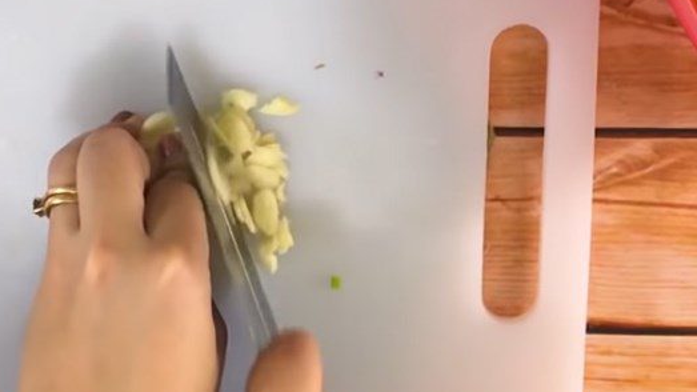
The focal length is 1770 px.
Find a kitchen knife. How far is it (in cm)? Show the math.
Location: (219, 212)
Opposite edges: (168, 47), (267, 343)
Apparent size = sqrt((267 - 168)^2 + (343 - 47)^2) = 312 px
Real size: about 11.5 cm
Depth = focal length * real size / apparent size = 1770 * 11.5 / 312 = 65.2 cm
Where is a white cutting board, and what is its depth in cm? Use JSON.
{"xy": [76, 38], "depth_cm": 66.9}
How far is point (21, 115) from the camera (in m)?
0.672
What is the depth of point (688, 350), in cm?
68.1
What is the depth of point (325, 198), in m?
0.676
